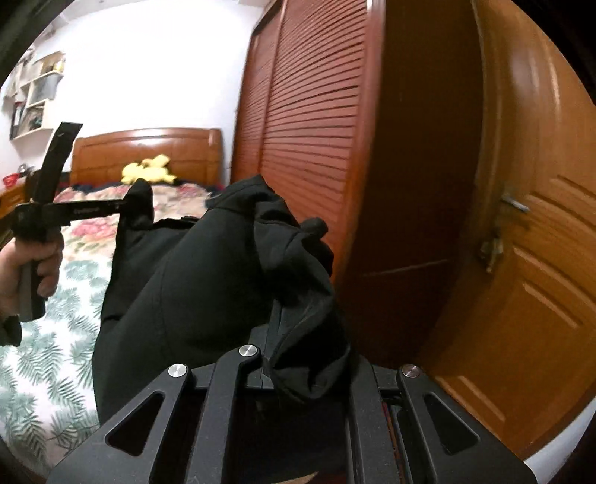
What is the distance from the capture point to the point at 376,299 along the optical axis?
1.981ft

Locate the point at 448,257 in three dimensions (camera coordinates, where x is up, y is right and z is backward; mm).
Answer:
(-39, 595, -723)

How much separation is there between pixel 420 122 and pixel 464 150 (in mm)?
291

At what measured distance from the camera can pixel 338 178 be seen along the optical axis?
50.9cm

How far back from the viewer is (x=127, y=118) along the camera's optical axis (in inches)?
55.78

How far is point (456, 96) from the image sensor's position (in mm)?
447

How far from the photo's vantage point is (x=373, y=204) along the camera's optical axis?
46.6 cm

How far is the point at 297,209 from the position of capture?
0.714 metres

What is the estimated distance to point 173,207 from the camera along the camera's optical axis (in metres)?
1.243

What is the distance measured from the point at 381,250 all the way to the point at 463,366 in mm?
729

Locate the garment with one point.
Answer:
(194, 283)

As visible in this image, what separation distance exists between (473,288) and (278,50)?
1340mm

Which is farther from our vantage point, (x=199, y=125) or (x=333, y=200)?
(x=199, y=125)

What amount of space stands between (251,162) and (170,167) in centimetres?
95.6

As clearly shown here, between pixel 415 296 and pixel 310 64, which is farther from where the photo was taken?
pixel 415 296

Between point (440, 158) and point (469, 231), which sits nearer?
point (440, 158)

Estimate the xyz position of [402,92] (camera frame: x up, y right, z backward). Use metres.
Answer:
(0.339, 0.243, -0.376)

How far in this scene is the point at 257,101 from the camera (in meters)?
1.205
